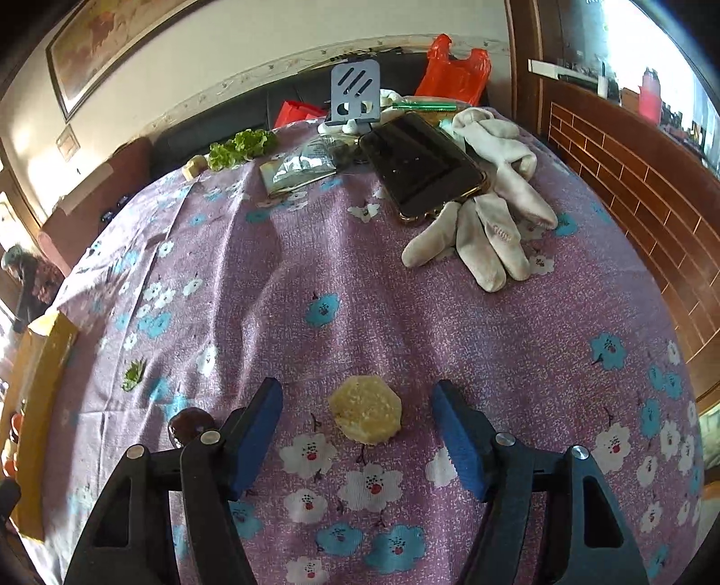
- Say how far the dark red fruit at (191, 425) is from the pale yellow fruit slice at (364, 416). Reply in plain English.
- Close to 8.8 centimetres.
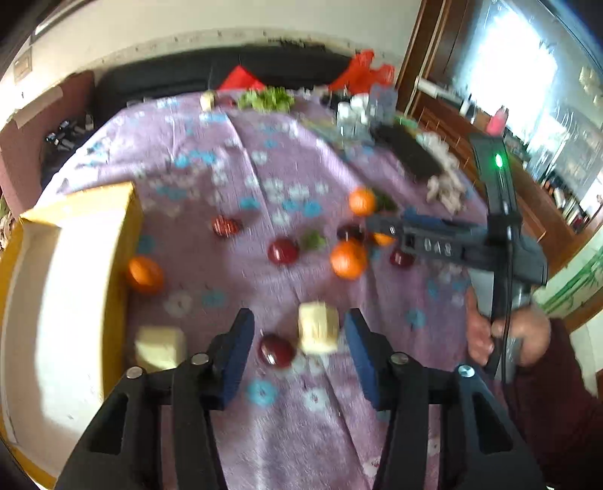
- Say how far the red date at (225, 226) is from the pale sugarcane chunk at (317, 327). Reply in plain English.
- Close to 13.0 centimetres.
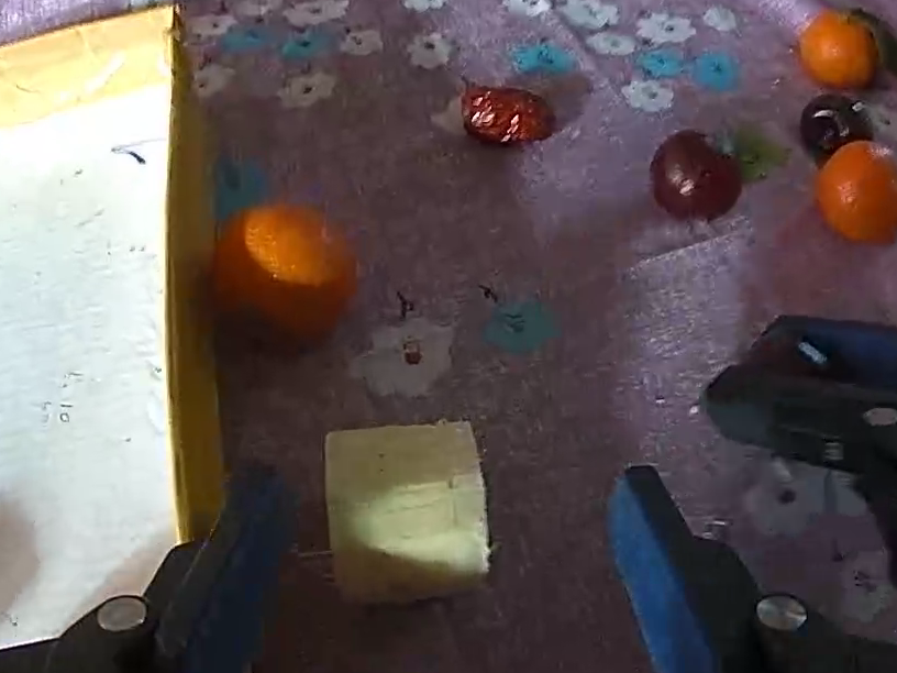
- Say how far the mandarin at (281, 268) is from the wrinkled red date at (507, 114). Reply in plain English.
- Close to 9.9 centimetres.
